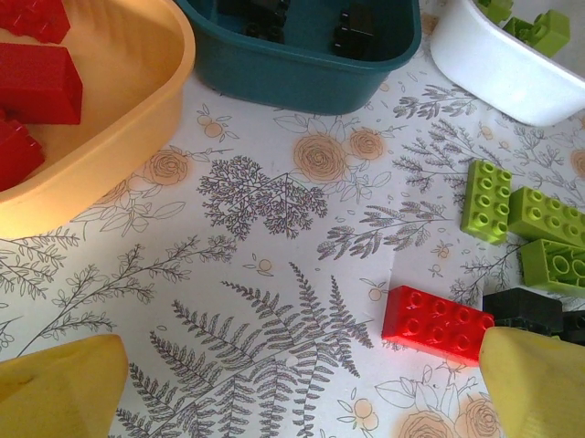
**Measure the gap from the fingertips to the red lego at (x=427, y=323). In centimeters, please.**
14

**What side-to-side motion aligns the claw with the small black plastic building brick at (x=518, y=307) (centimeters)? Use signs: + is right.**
13

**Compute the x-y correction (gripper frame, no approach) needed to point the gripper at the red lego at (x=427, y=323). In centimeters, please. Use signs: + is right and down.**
[8, 7]

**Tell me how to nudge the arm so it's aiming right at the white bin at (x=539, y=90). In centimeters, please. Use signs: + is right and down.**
[19, -4]

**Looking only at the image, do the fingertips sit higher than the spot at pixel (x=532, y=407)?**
yes

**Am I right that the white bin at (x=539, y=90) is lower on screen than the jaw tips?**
no

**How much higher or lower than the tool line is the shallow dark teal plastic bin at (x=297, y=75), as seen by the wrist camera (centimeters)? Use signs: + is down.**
-6

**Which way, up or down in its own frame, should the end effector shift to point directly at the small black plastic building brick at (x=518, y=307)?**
down

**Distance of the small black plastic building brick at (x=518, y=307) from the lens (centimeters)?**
21

